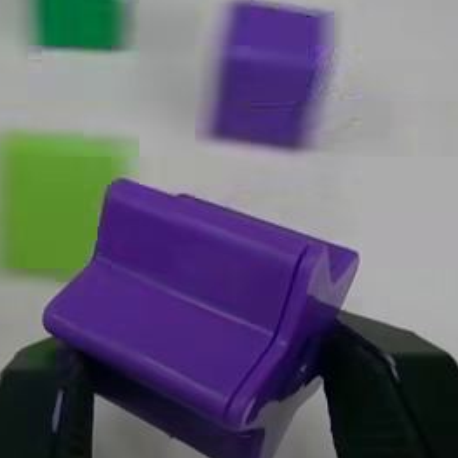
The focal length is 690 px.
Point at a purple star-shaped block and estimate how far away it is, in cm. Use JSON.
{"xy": [195, 317], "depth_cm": 8.5}
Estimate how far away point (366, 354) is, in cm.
8.5
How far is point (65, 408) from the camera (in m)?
0.076
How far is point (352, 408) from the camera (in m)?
0.087
